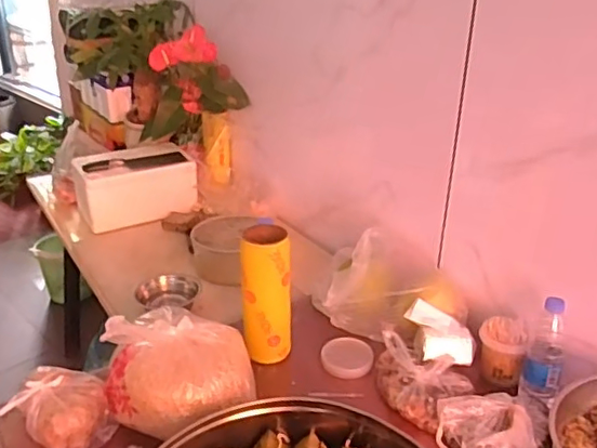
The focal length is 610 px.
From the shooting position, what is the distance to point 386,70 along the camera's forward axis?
52.23 inches

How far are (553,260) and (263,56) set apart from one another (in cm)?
100.7

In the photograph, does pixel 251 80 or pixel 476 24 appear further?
pixel 251 80

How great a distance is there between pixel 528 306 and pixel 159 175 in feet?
3.697

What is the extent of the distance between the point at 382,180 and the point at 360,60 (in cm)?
28.3

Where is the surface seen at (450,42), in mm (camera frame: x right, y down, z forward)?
(293, -349, 1168)

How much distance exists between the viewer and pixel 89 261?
1.629m

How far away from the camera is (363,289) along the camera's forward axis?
50.23 inches

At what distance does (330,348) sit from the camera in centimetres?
122.8

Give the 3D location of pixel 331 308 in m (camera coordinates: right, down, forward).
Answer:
(0.069, 0.178, 1.272)

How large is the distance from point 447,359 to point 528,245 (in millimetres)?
277

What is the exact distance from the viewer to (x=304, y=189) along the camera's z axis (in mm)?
1723

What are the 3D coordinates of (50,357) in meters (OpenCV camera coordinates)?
(-0.995, 0.536, 2.431)

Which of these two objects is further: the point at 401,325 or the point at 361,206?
the point at 361,206

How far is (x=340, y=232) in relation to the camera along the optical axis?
1.620 m

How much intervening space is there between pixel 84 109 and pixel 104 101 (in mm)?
155

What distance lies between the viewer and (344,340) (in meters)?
1.238

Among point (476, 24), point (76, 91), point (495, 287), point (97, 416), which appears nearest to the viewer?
point (97, 416)

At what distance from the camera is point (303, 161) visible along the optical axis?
5.576ft

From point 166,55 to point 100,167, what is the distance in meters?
0.391

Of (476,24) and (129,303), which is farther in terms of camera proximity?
(129,303)

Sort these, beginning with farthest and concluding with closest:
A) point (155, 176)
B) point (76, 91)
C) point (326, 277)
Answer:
point (76, 91)
point (155, 176)
point (326, 277)

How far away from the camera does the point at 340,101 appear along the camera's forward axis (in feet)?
4.855
